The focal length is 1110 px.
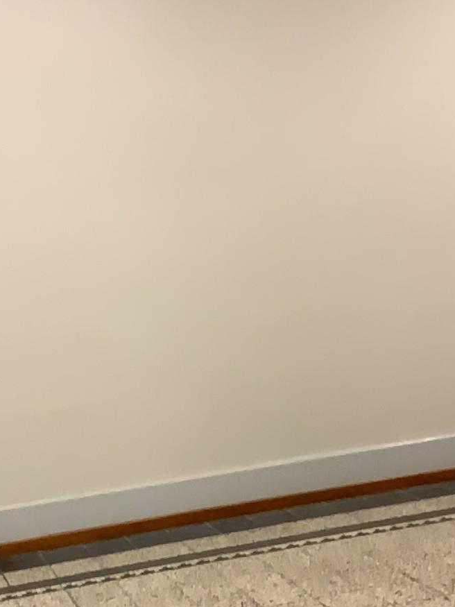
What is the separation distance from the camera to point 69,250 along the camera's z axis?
496 cm

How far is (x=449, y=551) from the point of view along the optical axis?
4.31 m

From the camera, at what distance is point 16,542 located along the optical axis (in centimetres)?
480

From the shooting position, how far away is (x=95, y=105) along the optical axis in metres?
4.99

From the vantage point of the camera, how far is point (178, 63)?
5.11 metres

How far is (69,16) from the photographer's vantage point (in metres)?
4.93

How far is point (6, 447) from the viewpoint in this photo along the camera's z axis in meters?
4.87
